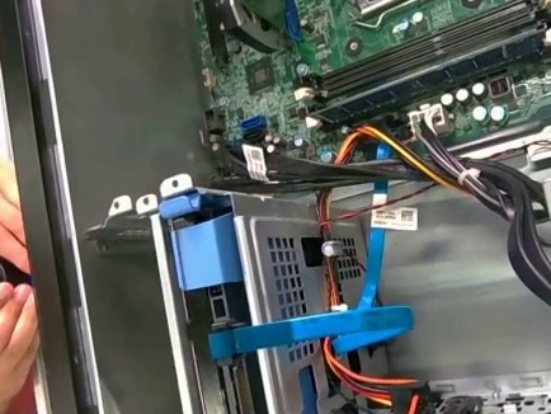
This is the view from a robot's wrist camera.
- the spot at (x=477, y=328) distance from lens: 298 millimeters.
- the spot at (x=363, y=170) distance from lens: 265 millimeters.
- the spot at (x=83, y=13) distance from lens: 291 millimeters.
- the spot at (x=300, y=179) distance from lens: 278 millimeters.
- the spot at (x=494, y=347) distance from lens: 292 millimeters.
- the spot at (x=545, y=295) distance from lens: 171 millimeters.
